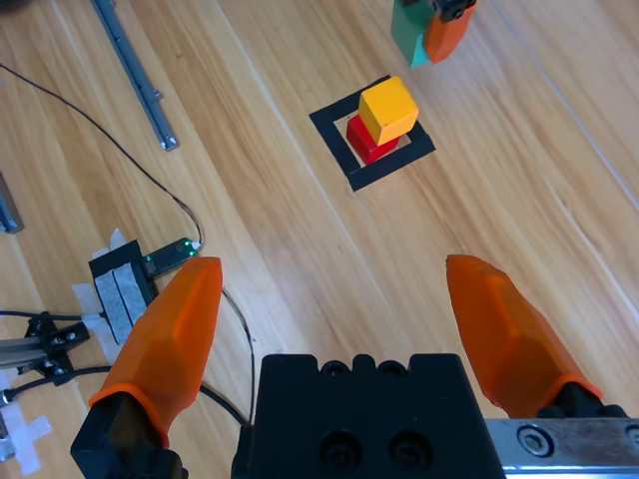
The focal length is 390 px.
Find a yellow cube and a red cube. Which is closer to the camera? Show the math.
Yellow cube: pixel (389, 110), depth ~ 34.9 cm
Red cube: pixel (357, 135), depth ~ 39.1 cm
Depths: 34.9 < 39.1
Closer to the camera: yellow cube
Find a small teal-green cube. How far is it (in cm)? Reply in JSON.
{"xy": [411, 20], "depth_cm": 28.4}
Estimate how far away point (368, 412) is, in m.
0.071
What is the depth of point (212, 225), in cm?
41.7
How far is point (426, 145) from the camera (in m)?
0.428
